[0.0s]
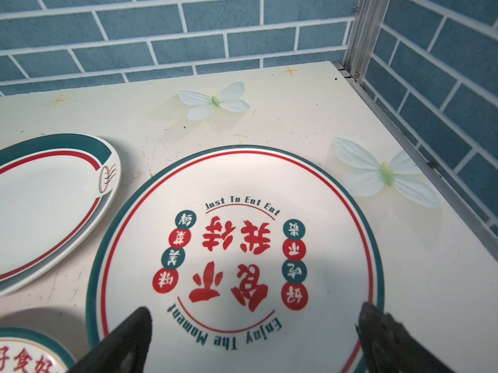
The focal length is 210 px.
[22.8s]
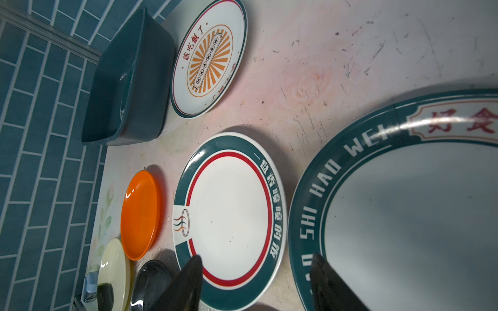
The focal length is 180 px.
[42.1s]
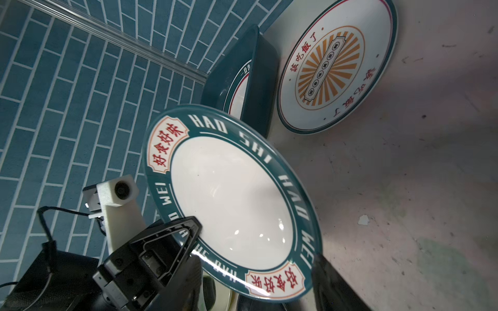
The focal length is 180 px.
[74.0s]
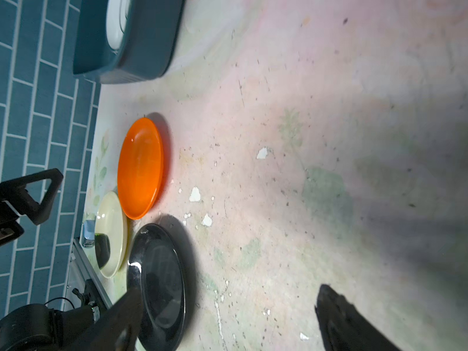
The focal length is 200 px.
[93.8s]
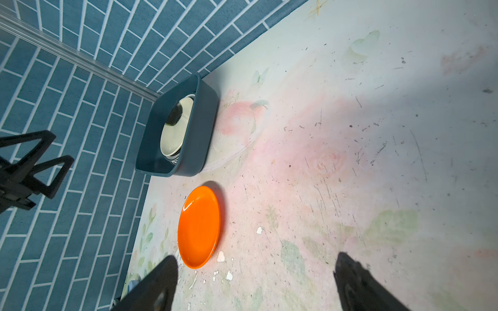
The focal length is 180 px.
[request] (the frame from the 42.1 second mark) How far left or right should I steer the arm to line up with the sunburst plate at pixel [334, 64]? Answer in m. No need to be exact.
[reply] Should be 0.12 m right.
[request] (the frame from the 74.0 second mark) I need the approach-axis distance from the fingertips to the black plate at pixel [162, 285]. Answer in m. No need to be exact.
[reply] Looks like 0.12 m.
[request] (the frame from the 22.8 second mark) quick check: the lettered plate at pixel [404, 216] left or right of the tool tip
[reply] Right, as far as I can tell.
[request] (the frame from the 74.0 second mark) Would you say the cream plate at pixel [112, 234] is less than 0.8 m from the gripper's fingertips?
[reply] yes
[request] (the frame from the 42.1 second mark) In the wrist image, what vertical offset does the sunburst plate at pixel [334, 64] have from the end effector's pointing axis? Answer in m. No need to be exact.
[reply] Around 0.09 m up, I think.
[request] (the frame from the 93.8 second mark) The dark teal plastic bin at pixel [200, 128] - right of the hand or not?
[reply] no
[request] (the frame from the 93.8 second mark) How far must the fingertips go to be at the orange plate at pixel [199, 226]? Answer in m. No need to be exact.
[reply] 0.32 m.
